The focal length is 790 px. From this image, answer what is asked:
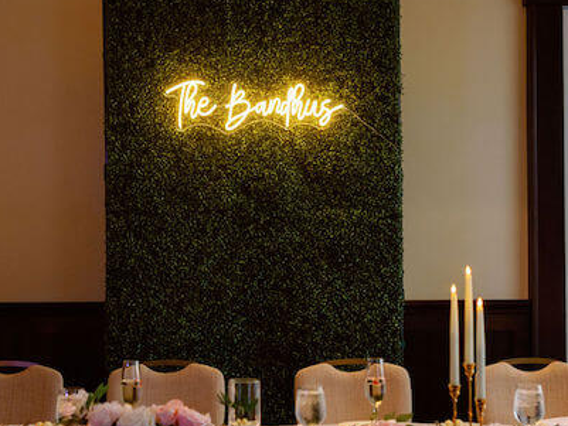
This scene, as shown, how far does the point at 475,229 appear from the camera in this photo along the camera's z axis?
209 inches

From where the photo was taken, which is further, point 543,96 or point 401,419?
point 543,96

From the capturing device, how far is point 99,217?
17.3 ft

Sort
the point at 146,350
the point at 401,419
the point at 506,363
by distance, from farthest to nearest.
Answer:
the point at 146,350 → the point at 506,363 → the point at 401,419

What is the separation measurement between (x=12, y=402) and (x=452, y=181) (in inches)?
124

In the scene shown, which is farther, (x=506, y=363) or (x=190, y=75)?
(x=190, y=75)

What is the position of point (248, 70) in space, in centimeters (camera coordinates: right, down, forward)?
(-21, -86, 475)

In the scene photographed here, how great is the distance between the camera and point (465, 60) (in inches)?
210

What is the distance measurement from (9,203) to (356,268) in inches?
94.1

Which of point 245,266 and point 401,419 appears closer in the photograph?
point 401,419

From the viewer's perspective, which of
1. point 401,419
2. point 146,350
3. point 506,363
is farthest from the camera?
point 146,350

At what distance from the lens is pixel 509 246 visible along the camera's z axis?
5321mm

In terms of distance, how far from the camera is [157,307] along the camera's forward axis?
464 centimetres

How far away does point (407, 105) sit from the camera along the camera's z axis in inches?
210

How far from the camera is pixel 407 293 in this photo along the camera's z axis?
5.30 meters

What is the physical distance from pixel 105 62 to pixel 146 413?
2919mm

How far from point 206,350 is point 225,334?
15cm

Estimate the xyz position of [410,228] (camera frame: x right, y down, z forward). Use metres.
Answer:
(0.85, 0.11, 5.31)

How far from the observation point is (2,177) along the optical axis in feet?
17.3

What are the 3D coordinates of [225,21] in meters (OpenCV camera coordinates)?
(-0.35, -1.15, 4.72)

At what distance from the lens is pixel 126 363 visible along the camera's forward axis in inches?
108

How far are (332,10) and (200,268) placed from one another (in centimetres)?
174

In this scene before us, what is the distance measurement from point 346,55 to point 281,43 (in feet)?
1.31
